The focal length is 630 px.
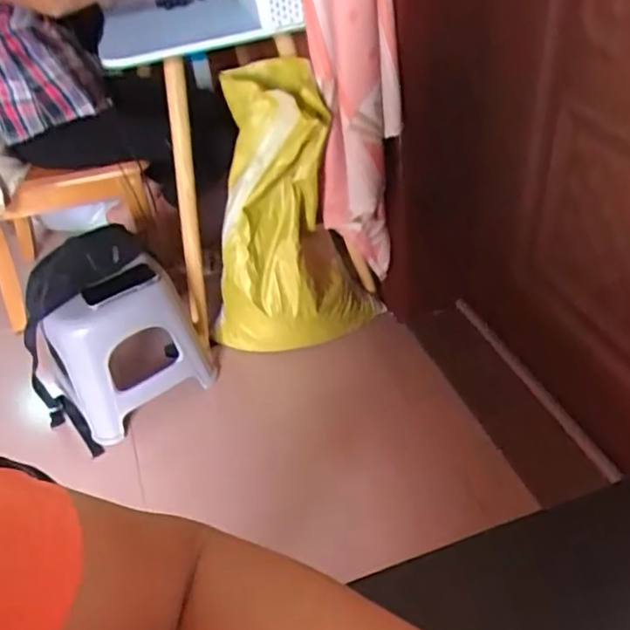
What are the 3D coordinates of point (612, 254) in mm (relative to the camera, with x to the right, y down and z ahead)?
(567, -115, 1194)

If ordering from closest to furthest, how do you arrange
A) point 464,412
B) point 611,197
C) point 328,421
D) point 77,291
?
point 611,197 < point 77,291 < point 464,412 < point 328,421

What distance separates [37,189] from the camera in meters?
1.388

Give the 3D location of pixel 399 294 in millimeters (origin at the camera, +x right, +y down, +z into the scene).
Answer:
(226, -55, 1680)

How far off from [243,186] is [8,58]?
53.6cm

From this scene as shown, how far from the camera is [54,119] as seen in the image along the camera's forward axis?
132.3cm

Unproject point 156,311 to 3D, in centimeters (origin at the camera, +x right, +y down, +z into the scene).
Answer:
(-33.5, -0.6, 132.7)

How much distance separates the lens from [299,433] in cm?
162.1

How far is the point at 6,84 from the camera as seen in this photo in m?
1.285

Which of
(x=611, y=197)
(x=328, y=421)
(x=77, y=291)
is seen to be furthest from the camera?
(x=328, y=421)

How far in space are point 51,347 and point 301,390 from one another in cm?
59.8

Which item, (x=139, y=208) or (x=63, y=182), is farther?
(x=139, y=208)

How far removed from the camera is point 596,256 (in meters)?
1.245

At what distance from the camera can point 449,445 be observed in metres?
1.478

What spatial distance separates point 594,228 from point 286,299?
2.118ft

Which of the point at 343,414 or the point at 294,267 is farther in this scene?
the point at 343,414

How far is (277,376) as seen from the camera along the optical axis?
158.5 centimetres

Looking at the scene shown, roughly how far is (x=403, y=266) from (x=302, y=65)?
60.6cm

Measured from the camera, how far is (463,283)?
1.750 meters

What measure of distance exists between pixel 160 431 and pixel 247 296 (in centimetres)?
53.7

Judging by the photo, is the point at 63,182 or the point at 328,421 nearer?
the point at 63,182

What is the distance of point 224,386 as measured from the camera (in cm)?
163.2

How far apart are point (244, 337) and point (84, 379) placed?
0.382 m
